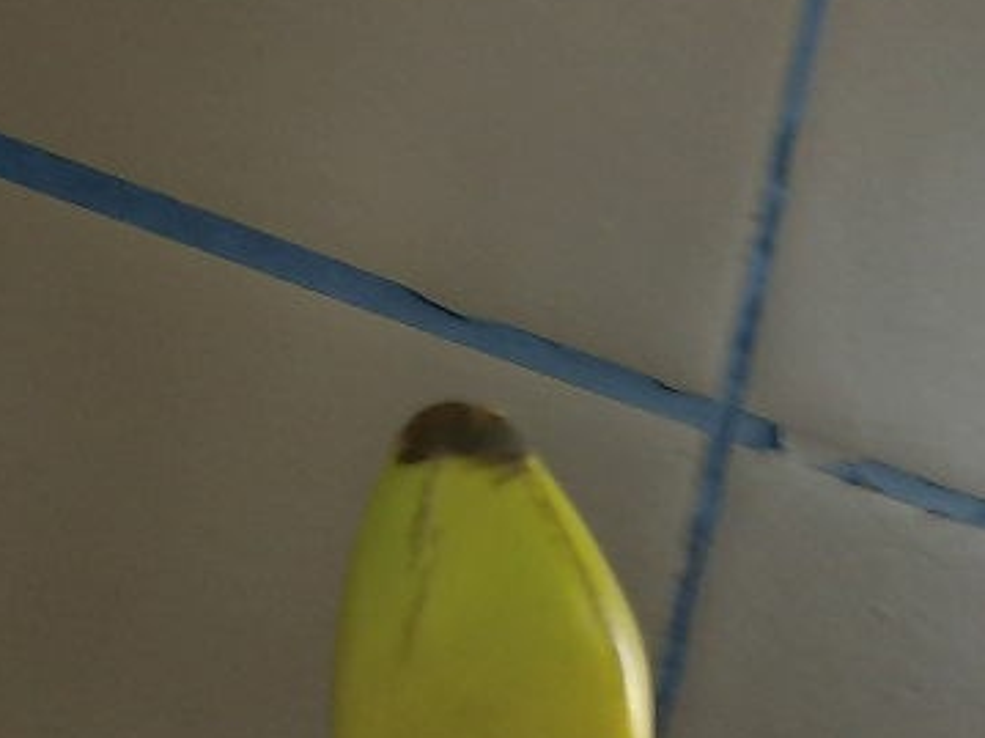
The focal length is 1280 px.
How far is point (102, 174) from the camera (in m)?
0.30
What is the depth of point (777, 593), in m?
0.35
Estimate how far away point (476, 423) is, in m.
0.13
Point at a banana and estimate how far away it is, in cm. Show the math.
Pixel: (492, 665)
Endpoints: (341, 631), (637, 631)
Span in pixels = 637 - 341 = 296 px
Physical span ≈ 2.9 cm
Depth = focal length · physical span / span in pixels = 1280 · 2.9 / 296 = 12.5 cm
